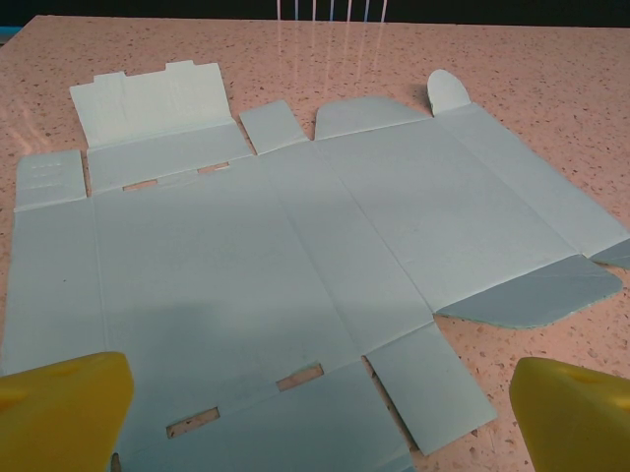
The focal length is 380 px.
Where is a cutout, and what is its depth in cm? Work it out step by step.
Location: (195, 422)
Endpoints: (166, 433), (219, 412)
Apparent size = √((219 - 166)² + (433 - 412)²) = 57 px
Real size ≈ 2.0 cm
Distance = focal length × real size / apparent size = 380 × 2.0 / 57 = 13.3 cm
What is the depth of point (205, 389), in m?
0.154
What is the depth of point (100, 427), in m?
0.083
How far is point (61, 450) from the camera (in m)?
0.071
